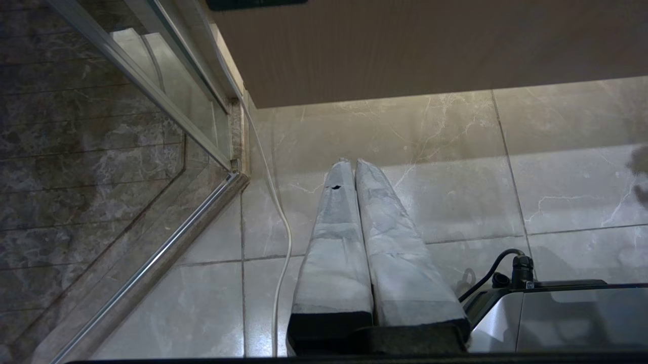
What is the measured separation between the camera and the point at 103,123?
69.9 centimetres

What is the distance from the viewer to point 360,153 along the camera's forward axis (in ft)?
2.329

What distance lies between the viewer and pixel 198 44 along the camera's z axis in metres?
0.526

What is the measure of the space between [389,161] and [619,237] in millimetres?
487

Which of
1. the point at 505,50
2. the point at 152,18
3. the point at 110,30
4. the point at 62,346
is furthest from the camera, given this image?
the point at 62,346

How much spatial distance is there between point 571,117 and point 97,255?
1.030m

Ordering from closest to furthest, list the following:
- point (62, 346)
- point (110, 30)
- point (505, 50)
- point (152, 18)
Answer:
point (110, 30) < point (152, 18) < point (505, 50) < point (62, 346)

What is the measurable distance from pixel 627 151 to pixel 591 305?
0.499 meters

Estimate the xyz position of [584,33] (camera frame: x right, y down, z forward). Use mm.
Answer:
(348, -206, 419)

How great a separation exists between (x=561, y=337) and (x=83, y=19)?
59.6 cm

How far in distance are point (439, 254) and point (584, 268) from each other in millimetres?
287

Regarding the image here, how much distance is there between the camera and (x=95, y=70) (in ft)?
2.406

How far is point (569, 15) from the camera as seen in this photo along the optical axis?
1.260 feet

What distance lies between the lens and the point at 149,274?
1.959 ft

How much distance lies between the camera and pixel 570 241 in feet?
2.134

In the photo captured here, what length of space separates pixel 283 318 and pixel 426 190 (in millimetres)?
385

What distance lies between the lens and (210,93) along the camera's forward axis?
593mm

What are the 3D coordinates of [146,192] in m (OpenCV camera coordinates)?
(-0.346, 0.004, 0.655)

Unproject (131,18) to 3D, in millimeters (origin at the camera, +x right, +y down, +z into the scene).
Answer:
(-204, -187, 354)

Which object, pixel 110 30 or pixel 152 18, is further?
pixel 152 18

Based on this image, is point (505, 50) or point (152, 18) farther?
point (505, 50)

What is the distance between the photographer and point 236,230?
2.169 feet

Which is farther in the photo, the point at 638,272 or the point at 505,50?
the point at 638,272
